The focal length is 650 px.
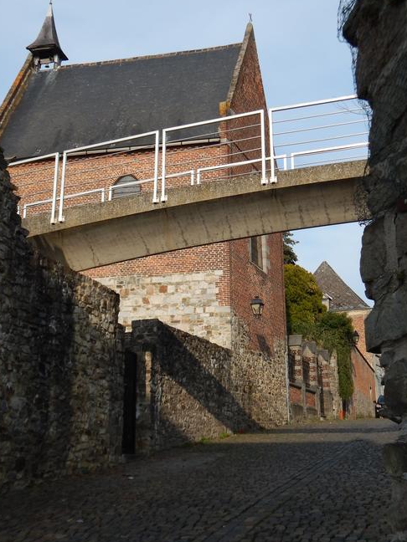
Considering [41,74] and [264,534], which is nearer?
[264,534]

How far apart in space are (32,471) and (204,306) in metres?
10.7

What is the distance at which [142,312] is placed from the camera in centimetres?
1889

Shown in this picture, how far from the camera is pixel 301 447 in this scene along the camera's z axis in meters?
12.6

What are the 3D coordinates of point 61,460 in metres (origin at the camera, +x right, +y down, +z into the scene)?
(-1.91, 2.55, 8.81)

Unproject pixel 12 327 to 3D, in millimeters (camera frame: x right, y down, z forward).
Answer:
(-2341, 694, 8026)

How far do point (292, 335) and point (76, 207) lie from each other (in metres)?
15.1

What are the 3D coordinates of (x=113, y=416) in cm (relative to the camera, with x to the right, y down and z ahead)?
(-144, 234, 1046)

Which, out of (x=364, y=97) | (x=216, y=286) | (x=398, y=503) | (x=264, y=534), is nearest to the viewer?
(x=398, y=503)

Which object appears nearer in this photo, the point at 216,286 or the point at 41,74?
the point at 216,286

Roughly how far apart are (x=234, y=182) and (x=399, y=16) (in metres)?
8.06

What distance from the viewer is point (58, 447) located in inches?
345

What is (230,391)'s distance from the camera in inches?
672

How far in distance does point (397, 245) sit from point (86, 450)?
7.72 meters

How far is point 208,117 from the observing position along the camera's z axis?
20478 millimetres

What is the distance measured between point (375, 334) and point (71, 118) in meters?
21.0

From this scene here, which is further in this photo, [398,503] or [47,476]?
[47,476]

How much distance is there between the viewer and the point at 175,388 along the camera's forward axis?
1329 cm

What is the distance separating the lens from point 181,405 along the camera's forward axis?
532 inches

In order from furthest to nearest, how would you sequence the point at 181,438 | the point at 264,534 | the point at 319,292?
1. the point at 319,292
2. the point at 181,438
3. the point at 264,534

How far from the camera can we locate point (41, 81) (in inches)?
1001

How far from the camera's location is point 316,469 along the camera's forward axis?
29.9 feet

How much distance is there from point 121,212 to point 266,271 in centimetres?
1194
